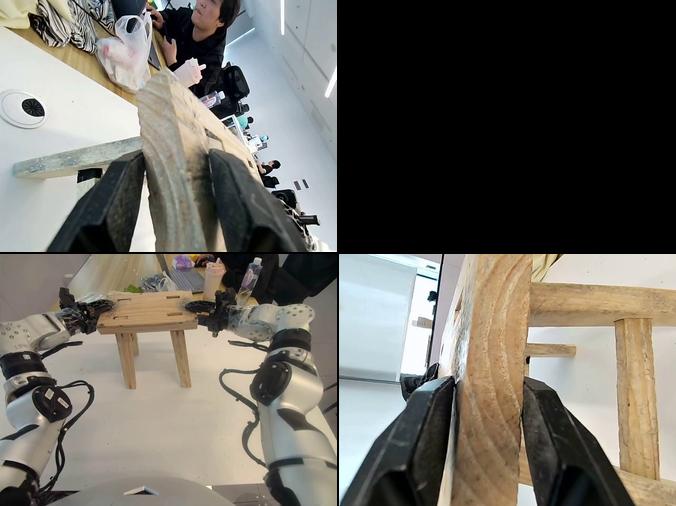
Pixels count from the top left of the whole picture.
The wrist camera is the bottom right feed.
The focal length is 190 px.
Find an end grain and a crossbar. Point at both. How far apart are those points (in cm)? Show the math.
End grain: at (491, 375), depth ≈ 8.1 cm
Crossbar: at (636, 400), depth ≈ 11.0 cm
Gap in the image plane ≈ 8.6 cm
Depth gap = 11.0 − 8.1 = 2.9 cm
Straight-line distance = √(gap in the image plane² + depth gap²) = √(8.6² + 2.9²) = 9.1 cm
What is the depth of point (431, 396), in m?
0.076
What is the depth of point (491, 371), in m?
0.081
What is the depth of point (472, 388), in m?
0.080
